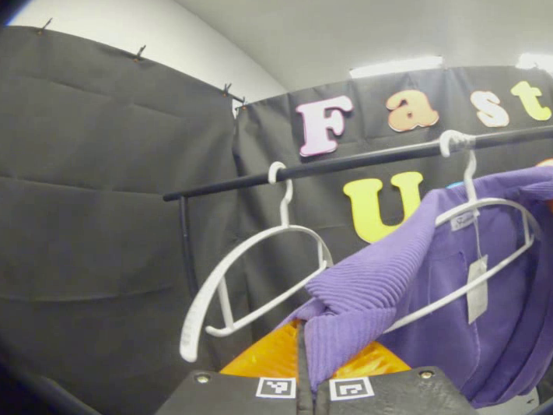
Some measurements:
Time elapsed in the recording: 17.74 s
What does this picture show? A gripper reaches toward a purple garment on a clothes rack with white hangers, in front of a black curtain decorated with colorful letters.
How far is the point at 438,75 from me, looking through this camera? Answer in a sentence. It's roughly 888 millimetres from the lens.
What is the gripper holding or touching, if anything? It is gripping the edge of a purple garment.
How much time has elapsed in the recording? 17.74 s
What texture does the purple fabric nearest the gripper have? Ribbed, like corduroy
